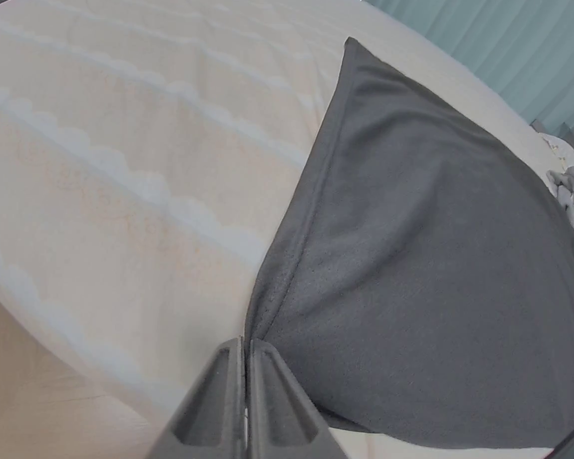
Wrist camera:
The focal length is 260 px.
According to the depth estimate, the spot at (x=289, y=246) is 13.0 cm from the camera.
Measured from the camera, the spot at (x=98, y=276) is 9.3 cm away.
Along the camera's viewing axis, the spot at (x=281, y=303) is 11.2 cm out.
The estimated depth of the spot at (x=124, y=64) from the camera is 15.3 cm.
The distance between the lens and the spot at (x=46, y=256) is 8.6 cm.
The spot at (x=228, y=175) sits 14.0 cm from the camera.
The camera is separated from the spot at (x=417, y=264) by 15.9 cm.
